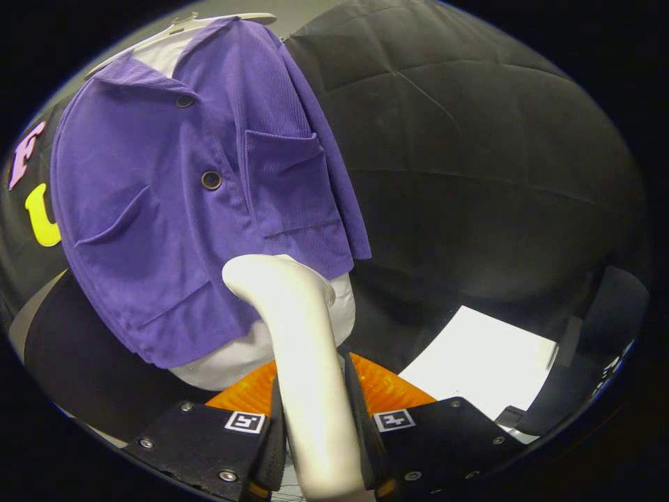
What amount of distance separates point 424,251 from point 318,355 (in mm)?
622

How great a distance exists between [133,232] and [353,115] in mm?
704

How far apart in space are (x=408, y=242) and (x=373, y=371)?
24.52 inches

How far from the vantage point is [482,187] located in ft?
1.43

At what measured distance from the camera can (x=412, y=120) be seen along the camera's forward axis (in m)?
0.48

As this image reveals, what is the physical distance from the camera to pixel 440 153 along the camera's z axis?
472 mm

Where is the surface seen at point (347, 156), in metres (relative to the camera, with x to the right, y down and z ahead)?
(0.048, -0.367, 0.713)

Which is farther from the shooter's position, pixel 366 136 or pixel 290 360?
pixel 366 136

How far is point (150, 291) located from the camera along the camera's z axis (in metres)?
0.15

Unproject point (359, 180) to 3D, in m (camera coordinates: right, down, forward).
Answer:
(0.084, -0.266, 0.723)

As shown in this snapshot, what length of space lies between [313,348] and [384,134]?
65.2cm

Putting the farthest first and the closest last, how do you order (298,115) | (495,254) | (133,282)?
(495,254) > (298,115) > (133,282)

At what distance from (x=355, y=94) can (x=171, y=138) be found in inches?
25.43

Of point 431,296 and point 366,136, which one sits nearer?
point 366,136

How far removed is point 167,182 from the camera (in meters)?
0.15

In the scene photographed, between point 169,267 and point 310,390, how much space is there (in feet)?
0.53

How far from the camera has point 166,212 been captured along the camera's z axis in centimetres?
15.3

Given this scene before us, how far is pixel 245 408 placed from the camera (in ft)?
0.23

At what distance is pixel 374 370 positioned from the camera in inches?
4.31

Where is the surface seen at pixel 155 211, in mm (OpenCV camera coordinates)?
(-149, -40, 146)

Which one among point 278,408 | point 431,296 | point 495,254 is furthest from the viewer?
point 431,296

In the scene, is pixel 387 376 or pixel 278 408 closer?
pixel 278 408

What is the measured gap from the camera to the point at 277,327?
11.9cm
